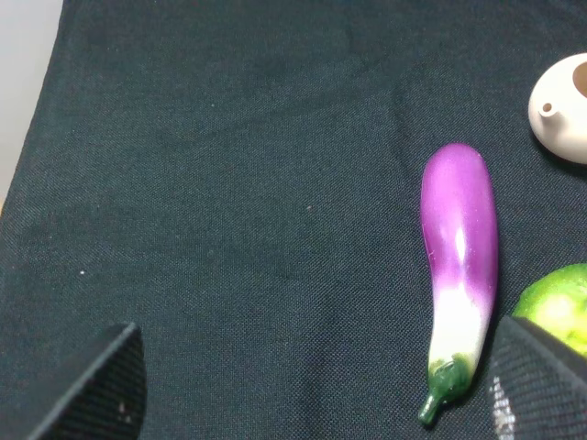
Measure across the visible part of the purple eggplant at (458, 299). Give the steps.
Real size ~ 17.8 cm
Edges: (458, 397), (460, 144)
Size in pixels = sqrt((460 - 458)**2 + (397 - 144)**2) = 253 px
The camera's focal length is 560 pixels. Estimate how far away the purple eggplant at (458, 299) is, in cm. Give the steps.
Depth = focal length * real size / size in pixels = 560 * 17.8 / 253 = 39.4 cm
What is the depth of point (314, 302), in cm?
38.2
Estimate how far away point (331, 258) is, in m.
0.399
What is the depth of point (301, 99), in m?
0.481
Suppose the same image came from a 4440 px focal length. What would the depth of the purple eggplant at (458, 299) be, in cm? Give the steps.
Depth = focal length * real size / size in pixels = 4440 * 17.8 / 253 = 312.4 cm
